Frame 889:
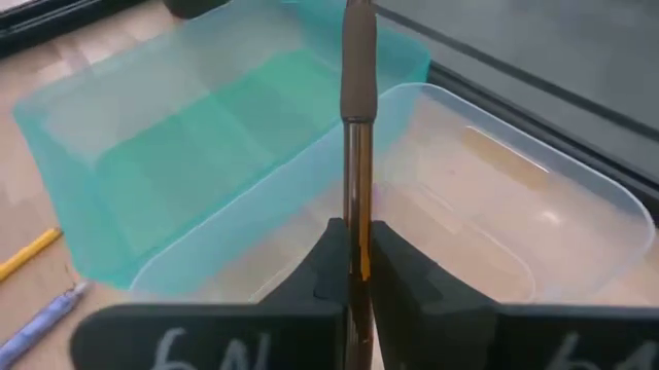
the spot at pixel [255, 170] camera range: 27.8 cm
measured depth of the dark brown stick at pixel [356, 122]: 10.4 cm
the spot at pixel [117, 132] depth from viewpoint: 29.9 cm
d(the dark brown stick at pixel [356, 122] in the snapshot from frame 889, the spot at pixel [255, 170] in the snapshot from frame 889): 18.7 cm
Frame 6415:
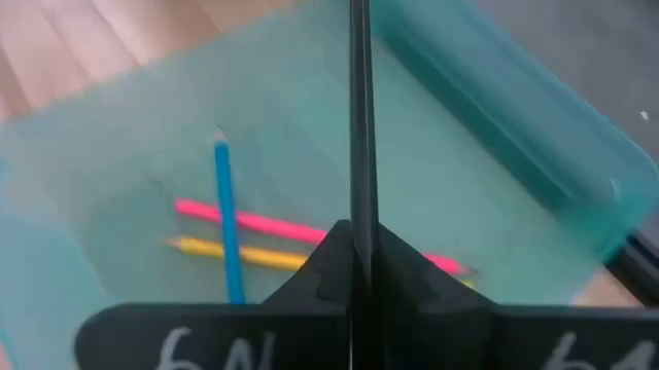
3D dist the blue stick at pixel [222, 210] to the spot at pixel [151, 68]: 11.2 cm
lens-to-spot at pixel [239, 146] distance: 20.3 cm
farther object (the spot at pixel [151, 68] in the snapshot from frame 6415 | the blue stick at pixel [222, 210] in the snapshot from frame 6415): the spot at pixel [151, 68] in the snapshot from frame 6415
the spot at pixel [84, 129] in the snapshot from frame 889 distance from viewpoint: 27.9 cm
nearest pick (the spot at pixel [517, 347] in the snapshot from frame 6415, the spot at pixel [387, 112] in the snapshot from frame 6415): the spot at pixel [517, 347] in the snapshot from frame 6415
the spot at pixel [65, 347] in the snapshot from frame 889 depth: 20.7 cm
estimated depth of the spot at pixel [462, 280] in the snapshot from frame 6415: 18.6 cm
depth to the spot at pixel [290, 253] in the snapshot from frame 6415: 18.1 cm
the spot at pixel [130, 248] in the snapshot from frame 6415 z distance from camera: 17.3 cm
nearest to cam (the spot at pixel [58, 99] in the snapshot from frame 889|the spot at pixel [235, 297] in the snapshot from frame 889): the spot at pixel [235, 297] in the snapshot from frame 889
